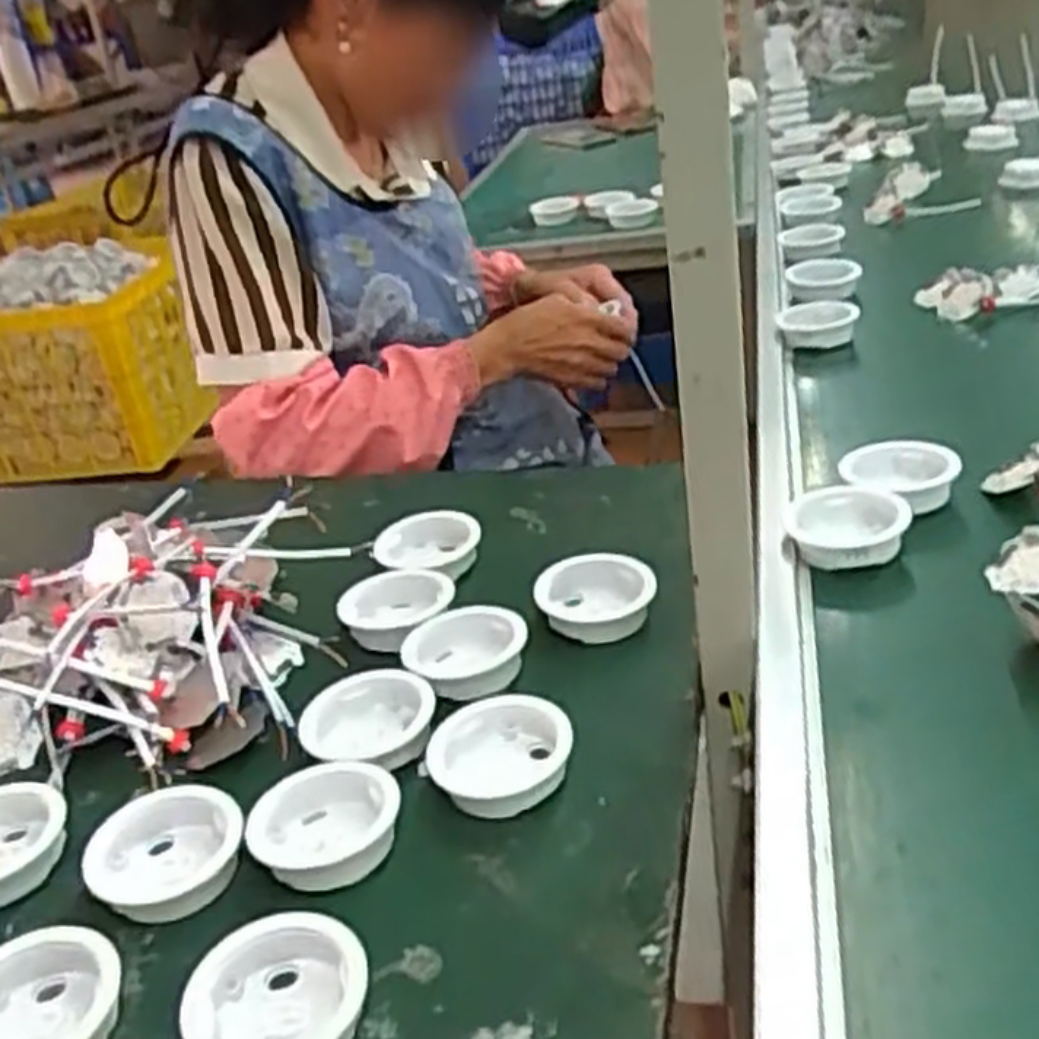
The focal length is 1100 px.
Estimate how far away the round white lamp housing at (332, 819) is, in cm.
53.5
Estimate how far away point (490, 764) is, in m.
0.553
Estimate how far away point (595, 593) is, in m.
0.673
